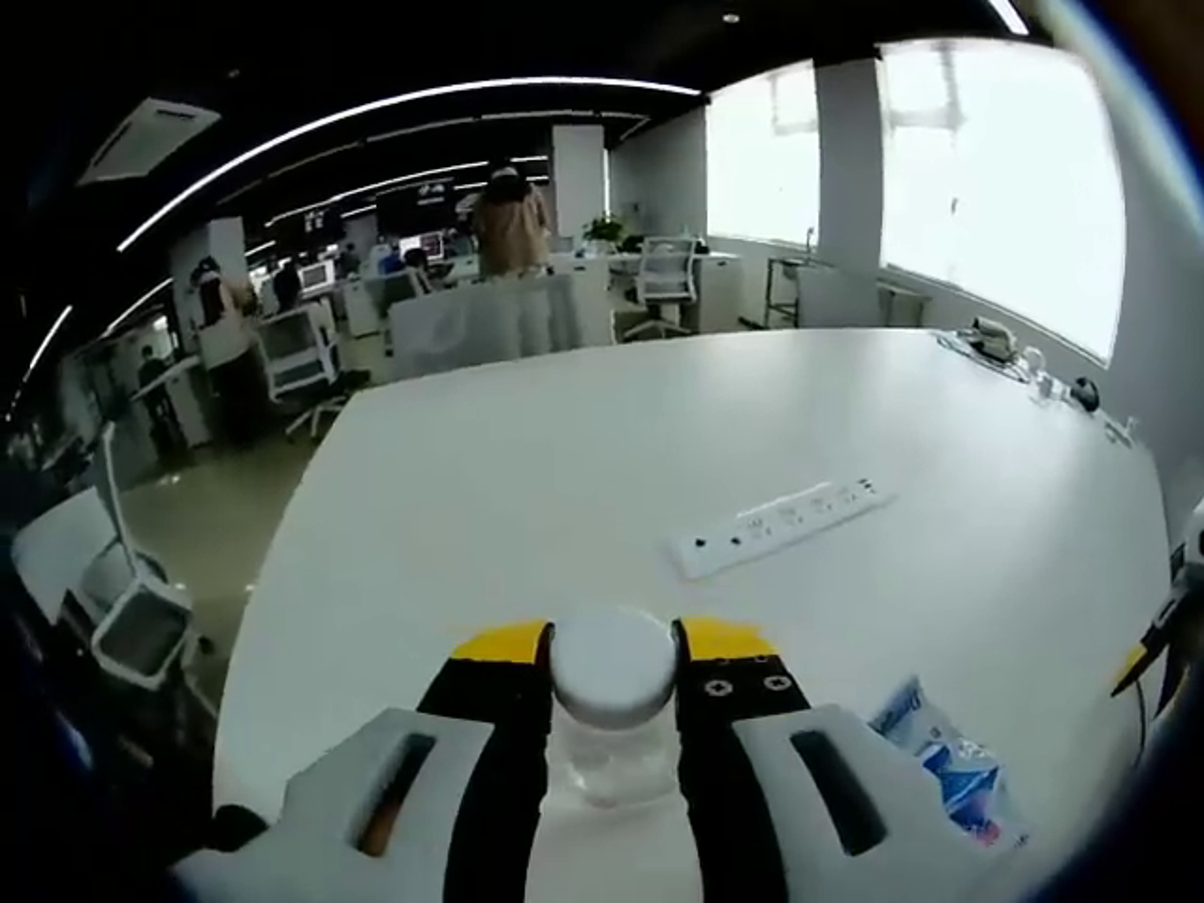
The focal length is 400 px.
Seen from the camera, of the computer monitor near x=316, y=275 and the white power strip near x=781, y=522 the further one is the computer monitor.
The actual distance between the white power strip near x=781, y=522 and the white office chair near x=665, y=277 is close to 301.3 centimeters.
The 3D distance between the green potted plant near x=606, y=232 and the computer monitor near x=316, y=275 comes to 250.4 centimeters.
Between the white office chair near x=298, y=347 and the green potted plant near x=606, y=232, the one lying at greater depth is the green potted plant.
